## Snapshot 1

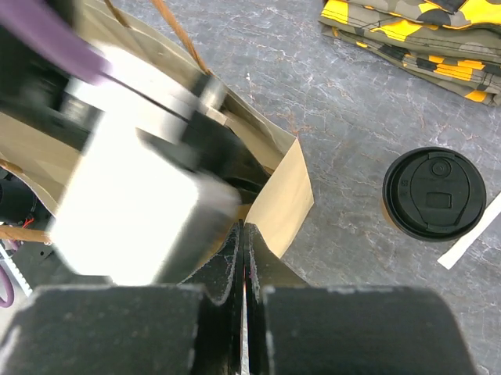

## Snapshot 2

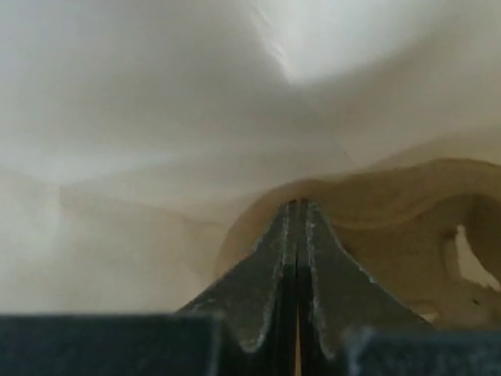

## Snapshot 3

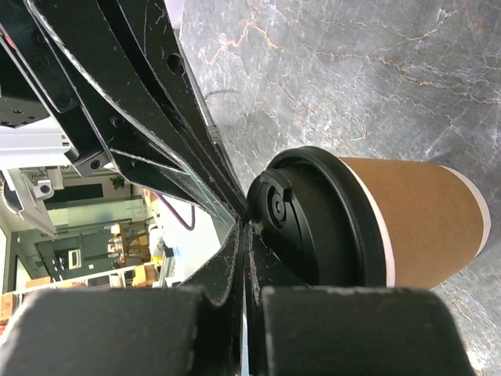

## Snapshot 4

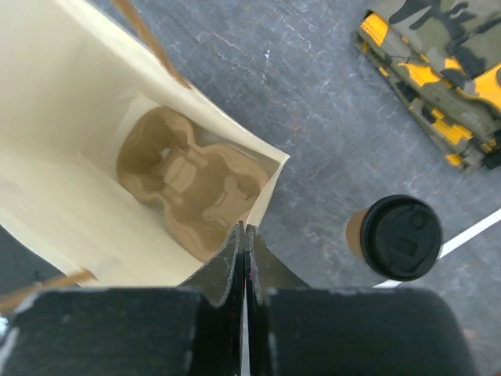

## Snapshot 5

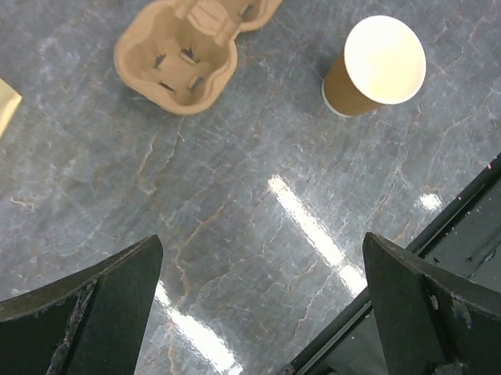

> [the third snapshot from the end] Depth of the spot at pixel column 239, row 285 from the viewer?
about 7.8 cm
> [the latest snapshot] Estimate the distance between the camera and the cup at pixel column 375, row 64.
about 34.3 cm
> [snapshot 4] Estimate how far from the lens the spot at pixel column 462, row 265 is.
about 41.4 cm
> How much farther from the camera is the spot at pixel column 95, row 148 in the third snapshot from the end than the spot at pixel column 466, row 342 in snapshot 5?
10.2 cm
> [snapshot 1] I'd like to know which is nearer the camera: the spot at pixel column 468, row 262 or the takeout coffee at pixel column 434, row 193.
the takeout coffee at pixel column 434, row 193
